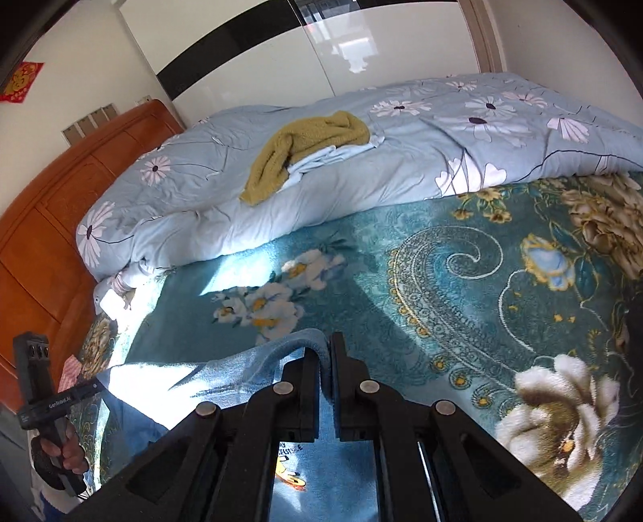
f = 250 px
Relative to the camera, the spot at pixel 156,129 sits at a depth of 39.1 in.
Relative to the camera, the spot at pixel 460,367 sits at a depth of 7.3 in.
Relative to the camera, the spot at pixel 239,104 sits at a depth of 50.7 in.
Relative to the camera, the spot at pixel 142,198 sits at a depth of 25.3 in.
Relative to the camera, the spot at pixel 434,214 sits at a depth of 12.6 in.
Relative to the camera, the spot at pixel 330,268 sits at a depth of 13.1 in.
